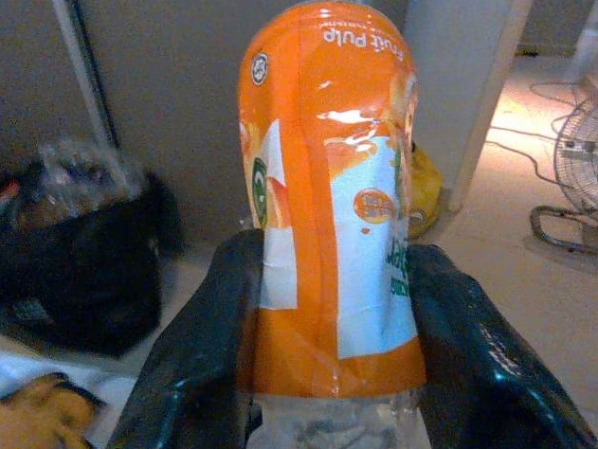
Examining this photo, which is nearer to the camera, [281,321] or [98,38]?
[281,321]

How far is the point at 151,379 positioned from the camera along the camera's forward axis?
0.195ft

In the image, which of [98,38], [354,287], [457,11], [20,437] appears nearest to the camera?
[354,287]

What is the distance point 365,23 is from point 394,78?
0.01 metres

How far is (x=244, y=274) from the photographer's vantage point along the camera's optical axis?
77mm

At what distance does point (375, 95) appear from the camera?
3.31 inches

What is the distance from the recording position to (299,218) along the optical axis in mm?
79

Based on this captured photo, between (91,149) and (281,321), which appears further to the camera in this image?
(91,149)

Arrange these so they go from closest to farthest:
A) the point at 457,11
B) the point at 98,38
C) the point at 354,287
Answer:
the point at 354,287, the point at 98,38, the point at 457,11

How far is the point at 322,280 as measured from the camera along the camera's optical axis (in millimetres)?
75

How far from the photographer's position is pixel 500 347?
0.06 m

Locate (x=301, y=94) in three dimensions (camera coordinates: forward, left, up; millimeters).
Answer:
(83, -1, 28)

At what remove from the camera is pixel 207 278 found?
0.08 metres

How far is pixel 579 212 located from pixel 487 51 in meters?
0.71

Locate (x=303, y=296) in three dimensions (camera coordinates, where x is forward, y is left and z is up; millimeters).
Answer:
(76, -1, -14)

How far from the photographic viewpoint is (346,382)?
71mm

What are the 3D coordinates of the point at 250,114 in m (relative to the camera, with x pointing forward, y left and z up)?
(0.095, 0.012, 0.027)

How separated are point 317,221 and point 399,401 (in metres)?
0.04

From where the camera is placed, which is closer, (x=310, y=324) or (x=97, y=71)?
(x=310, y=324)

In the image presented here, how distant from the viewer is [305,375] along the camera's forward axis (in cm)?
7.3

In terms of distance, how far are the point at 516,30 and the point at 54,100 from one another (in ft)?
3.86

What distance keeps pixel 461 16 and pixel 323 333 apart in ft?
3.94

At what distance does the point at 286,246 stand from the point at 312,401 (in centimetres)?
3.0
